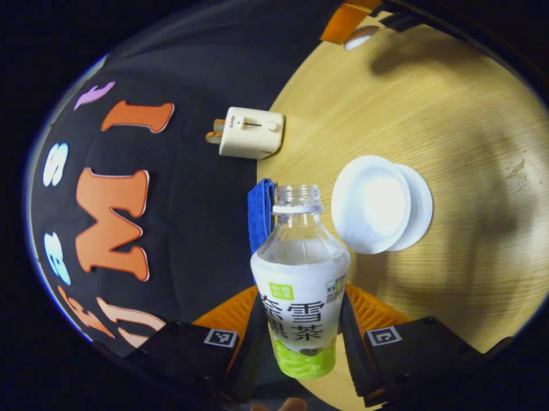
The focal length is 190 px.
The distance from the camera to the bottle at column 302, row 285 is 0.084 m.
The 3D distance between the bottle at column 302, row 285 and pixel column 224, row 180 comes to 0.550 m.
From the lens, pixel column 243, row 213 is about 0.600 m away.
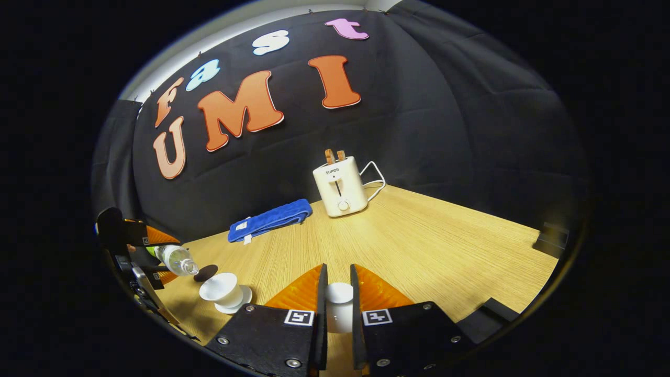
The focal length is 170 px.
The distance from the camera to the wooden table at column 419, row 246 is 0.221 m.
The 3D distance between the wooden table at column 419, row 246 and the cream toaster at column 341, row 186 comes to 0.274 m.
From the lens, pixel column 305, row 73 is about 0.517 m away.
